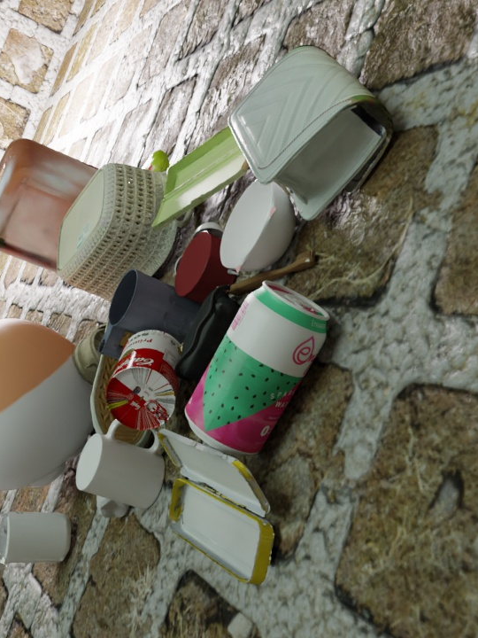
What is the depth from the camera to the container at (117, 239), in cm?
133.0
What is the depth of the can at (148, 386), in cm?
102.9
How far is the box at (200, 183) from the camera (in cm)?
117.4
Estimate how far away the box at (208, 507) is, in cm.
83.8
